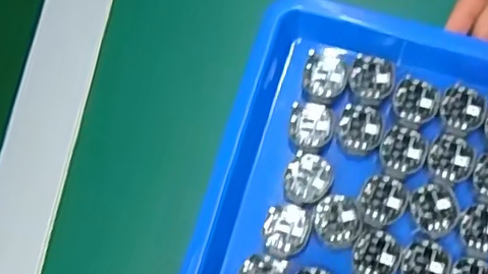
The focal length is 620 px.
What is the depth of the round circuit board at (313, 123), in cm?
33.9
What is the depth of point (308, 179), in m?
0.330
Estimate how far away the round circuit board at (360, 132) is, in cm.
33.8
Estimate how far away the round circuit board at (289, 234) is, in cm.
32.6
